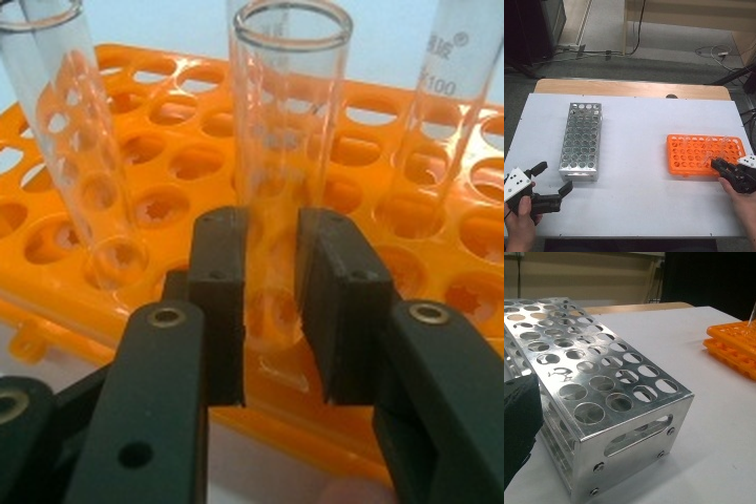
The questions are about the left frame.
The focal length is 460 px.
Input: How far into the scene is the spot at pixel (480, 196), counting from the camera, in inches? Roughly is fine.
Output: 5 inches.
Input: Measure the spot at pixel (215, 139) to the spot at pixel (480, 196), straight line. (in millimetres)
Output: 83 millimetres.
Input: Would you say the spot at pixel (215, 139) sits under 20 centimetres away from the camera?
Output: Yes.
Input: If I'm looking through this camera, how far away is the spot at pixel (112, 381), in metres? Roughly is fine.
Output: 0.06 metres.
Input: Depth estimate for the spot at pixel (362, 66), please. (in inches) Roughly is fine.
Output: 10 inches.
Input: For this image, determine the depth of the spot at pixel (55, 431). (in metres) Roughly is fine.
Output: 0.06 metres.
